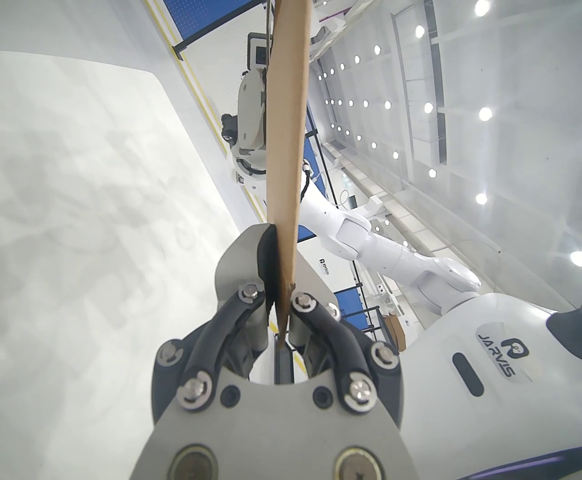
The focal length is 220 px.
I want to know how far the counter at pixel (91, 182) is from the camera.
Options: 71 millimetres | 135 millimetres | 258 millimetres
258 millimetres
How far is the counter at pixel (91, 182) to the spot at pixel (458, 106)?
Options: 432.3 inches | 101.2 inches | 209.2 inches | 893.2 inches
209.2 inches
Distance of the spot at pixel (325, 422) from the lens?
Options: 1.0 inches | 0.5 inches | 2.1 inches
2.1 inches
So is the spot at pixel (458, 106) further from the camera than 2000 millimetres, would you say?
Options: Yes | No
Yes
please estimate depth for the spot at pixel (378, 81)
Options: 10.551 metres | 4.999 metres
4.999 metres
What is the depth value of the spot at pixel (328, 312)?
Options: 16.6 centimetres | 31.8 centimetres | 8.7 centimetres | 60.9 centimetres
8.7 centimetres
